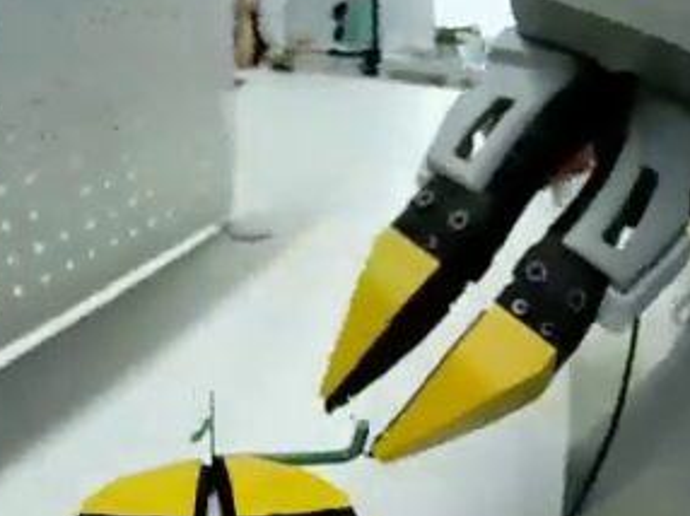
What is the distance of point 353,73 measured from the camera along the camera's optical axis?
6.676 ft

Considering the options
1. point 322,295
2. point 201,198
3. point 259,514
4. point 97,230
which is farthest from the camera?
point 201,198

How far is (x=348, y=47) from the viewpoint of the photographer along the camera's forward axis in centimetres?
203.6

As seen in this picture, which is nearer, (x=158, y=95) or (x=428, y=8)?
(x=158, y=95)

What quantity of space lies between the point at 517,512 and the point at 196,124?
42.0cm

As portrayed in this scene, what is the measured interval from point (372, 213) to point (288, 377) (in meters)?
0.33

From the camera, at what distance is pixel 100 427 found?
0.898ft

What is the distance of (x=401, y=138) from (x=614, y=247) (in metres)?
0.93

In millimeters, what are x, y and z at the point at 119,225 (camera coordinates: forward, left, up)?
(395, 186, 26)

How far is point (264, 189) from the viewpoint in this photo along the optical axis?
68.3 centimetres

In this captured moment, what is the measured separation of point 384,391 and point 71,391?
211mm

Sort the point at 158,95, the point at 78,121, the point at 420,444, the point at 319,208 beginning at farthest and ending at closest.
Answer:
1. the point at 319,208
2. the point at 158,95
3. the point at 78,121
4. the point at 420,444

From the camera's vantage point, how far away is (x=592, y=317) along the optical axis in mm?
115

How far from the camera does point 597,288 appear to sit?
0.12 meters

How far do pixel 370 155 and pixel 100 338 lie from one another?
632mm

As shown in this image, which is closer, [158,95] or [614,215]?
[614,215]

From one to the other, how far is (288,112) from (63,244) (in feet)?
2.98

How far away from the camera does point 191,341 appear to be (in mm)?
368

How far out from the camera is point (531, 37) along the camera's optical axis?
5.84 inches

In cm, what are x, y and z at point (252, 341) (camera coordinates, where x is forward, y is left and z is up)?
(37.9, 6.8, -6.3)

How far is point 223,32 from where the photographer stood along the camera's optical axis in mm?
469

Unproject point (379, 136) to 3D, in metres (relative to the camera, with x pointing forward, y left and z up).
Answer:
(1.024, -0.077, 0.243)

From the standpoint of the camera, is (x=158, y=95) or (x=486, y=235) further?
(x=158, y=95)
